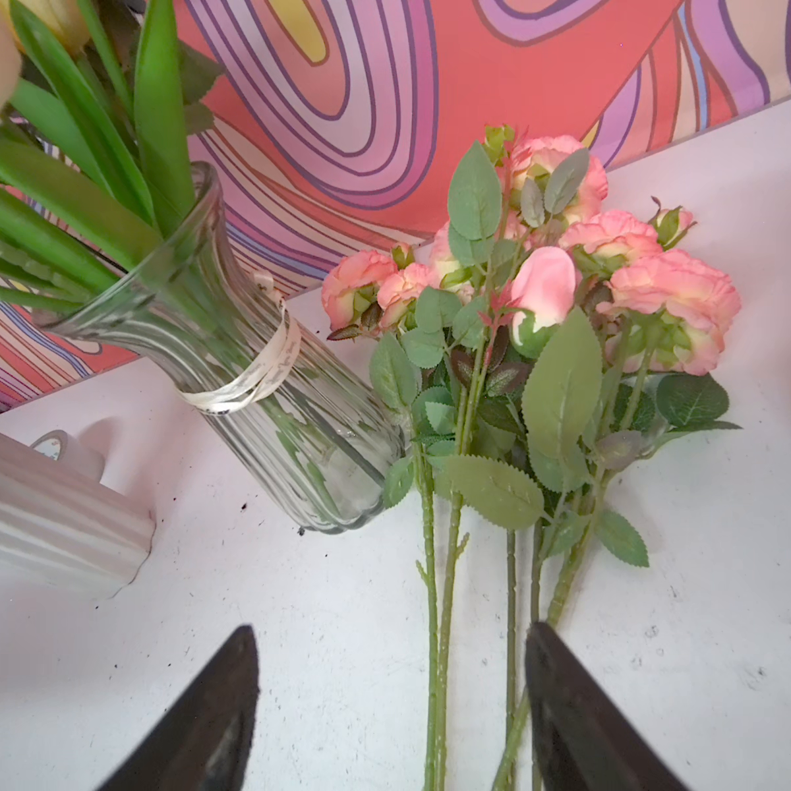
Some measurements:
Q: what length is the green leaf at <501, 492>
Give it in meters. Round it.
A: Approx. 0.06 meters.
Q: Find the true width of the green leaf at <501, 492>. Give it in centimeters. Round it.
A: Approx. 3 centimeters.
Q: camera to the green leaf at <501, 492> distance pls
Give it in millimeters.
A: Approx. 241 millimeters.
